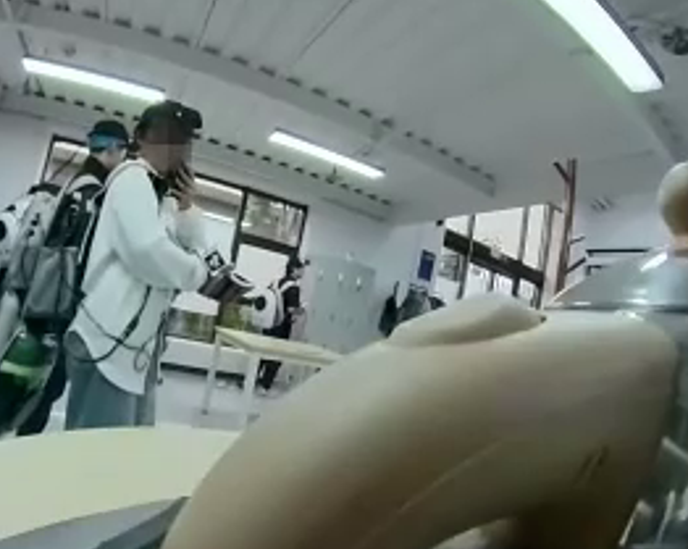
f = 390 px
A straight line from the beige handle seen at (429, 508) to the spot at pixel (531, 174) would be 15.4 ft long.
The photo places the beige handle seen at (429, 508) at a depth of 0.2 ft.
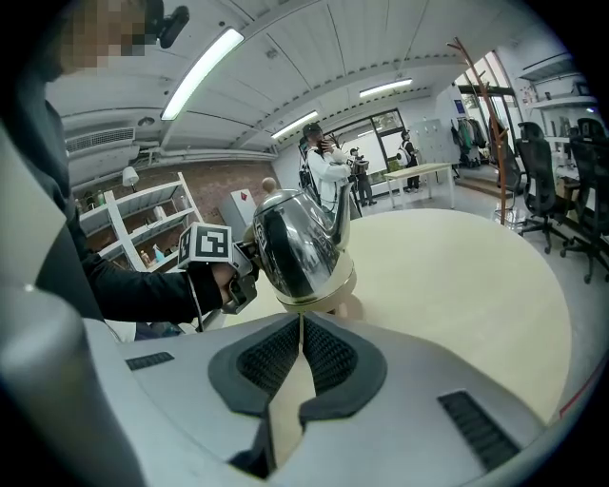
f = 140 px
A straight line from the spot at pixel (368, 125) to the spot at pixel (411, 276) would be 17.4 ft long.
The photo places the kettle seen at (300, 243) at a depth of 0.6 ft.
